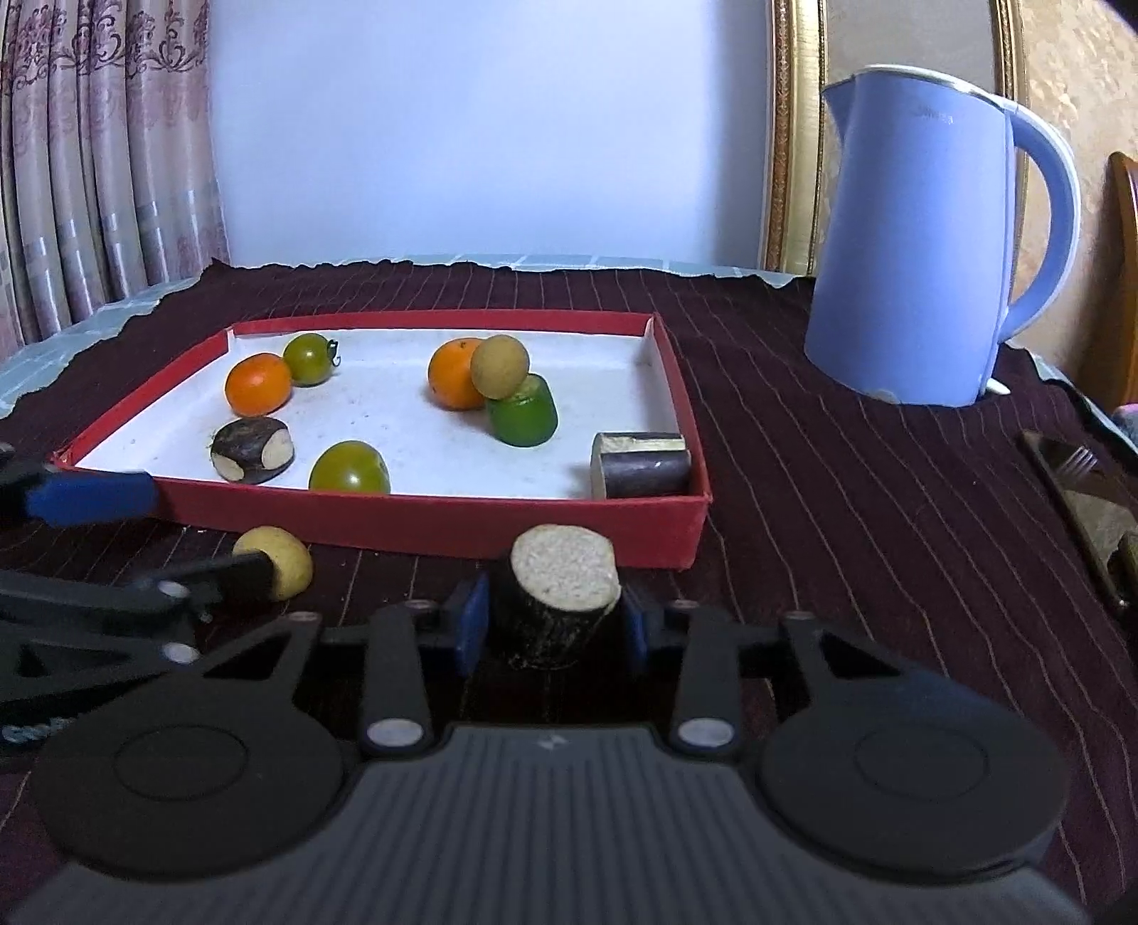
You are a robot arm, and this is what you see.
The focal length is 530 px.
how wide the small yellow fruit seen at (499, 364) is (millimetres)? 26 mm
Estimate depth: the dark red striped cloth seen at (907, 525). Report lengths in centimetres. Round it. 20 cm
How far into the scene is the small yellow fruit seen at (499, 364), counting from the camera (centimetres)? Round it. 23 cm
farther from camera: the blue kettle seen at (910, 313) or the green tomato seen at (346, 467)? the blue kettle
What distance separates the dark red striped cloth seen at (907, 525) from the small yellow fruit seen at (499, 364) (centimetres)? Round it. 20 cm
